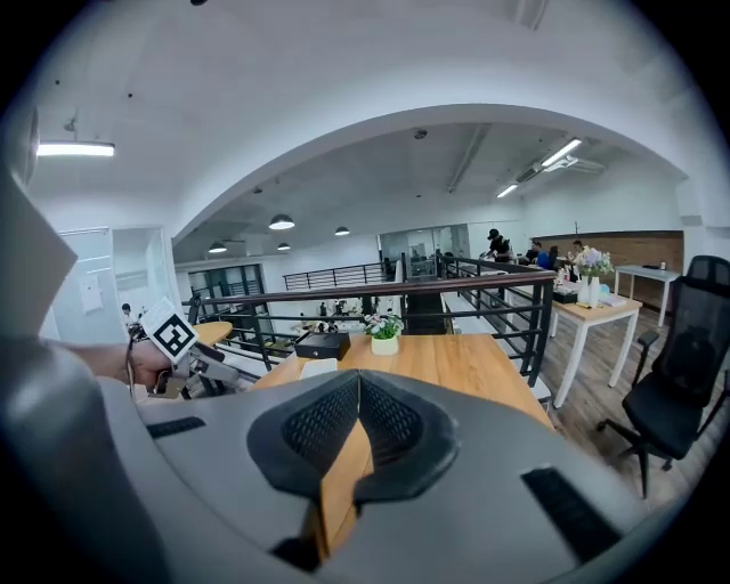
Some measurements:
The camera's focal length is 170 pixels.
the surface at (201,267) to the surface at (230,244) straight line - 1.3 meters.
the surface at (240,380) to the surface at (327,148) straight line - 2.6 meters.
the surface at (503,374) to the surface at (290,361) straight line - 0.9 meters.
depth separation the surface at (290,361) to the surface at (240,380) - 0.9 meters.
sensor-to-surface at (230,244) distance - 4.9 meters.
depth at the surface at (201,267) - 4.6 meters.
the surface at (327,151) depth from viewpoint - 1.2 meters.
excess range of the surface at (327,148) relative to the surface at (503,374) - 0.7 meters.
